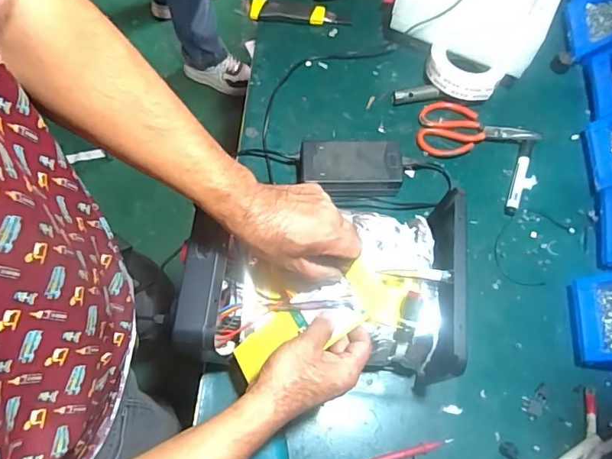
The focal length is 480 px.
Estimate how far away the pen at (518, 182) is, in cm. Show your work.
Edge pixels: (530, 142), (512, 215)
Real span parallel to the image plane ≈ 11.5 cm
Span in pixels = √((530 − 512)² + (215 − 142)²) = 75 px
Depth = focal length × real span ÷ span in pixels = 480 × 11.5 ÷ 75 = 73.6 cm
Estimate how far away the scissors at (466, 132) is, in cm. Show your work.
Edge pixels: (418, 122), (538, 139)
Real span parallel to the image plane ≈ 19.2 cm
Span in pixels = √((538 − 418)² + (139 − 122)²) = 121 px
Depth = focal length × real span ÷ span in pixels = 480 × 19.2 ÷ 121 = 76.2 cm
